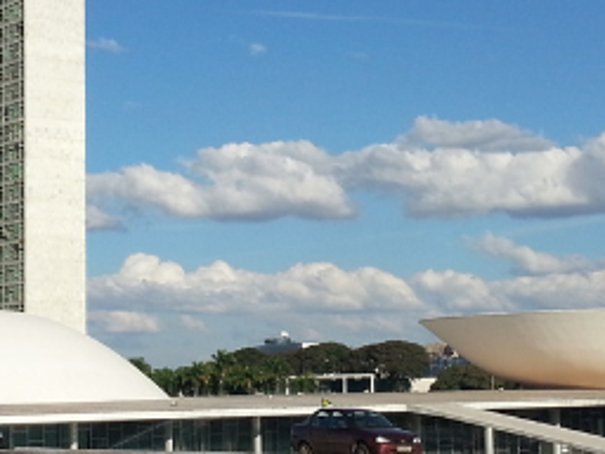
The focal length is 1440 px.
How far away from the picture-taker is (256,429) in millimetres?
73873

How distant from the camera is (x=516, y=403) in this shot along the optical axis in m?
76.1

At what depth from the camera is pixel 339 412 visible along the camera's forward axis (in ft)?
125

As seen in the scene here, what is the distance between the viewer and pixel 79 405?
262 ft

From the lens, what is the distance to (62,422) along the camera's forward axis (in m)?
70.0

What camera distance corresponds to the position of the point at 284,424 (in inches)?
3056

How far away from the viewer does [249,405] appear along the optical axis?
7824 cm

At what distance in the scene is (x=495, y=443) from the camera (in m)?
64.1
